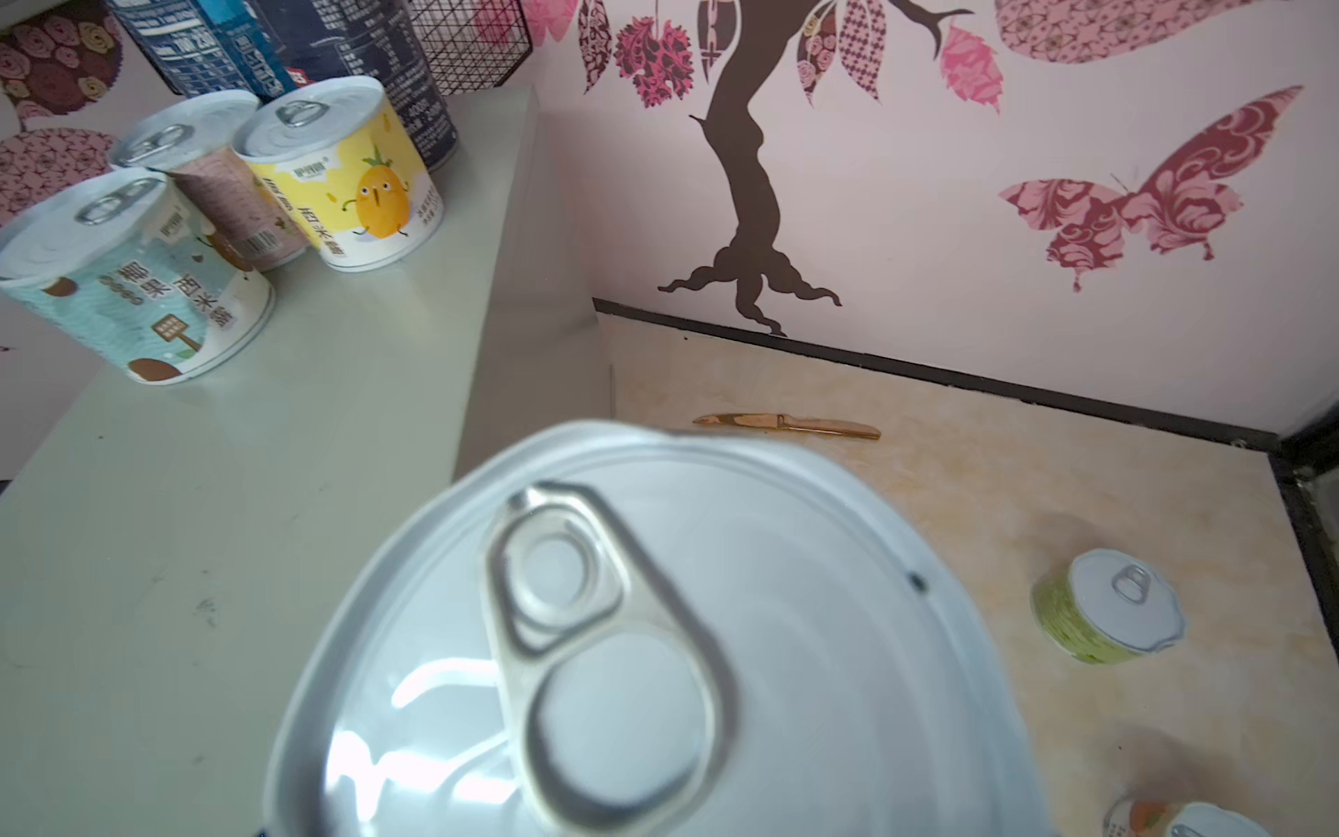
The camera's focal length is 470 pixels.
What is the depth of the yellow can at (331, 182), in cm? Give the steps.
Actual span ~ 6.9 cm
Opposite edges: (284, 208), (409, 140)
Apparent span = sqrt((409 - 284)**2 + (208 - 140)**2) = 142 px
Depth = focal length * actual span / apparent span = 470 * 6.9 / 142 = 22.8 cm
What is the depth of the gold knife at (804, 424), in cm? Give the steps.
Actual span ~ 20.7 cm
Opposite edges: (703, 416), (879, 431)
Apparent span = sqrt((879 - 703)**2 + (431 - 416)**2) = 177 px
Depth = focal length * actual span / apparent span = 470 * 20.7 / 177 = 55.0 cm
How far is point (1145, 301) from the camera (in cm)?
47.7
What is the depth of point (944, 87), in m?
0.410
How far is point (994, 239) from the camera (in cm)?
48.9
